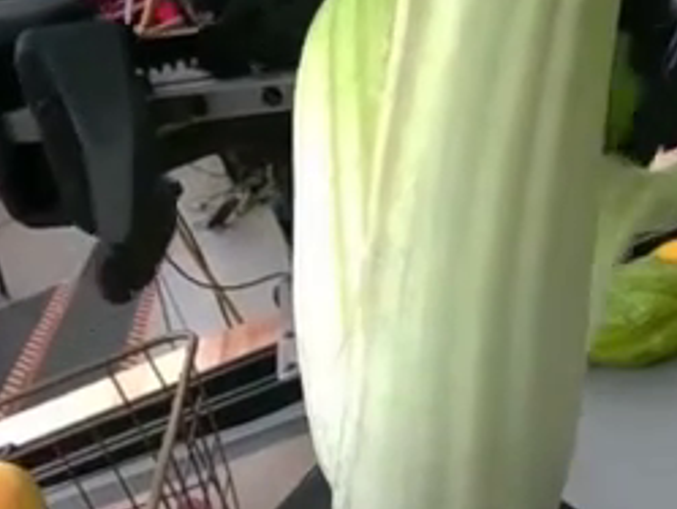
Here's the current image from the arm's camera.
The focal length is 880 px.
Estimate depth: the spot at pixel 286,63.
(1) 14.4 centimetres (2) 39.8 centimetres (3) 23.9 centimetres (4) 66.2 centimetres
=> 3
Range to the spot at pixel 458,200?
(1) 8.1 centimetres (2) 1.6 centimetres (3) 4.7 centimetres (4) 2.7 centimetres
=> 1
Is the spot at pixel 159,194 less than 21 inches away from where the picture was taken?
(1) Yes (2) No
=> 1
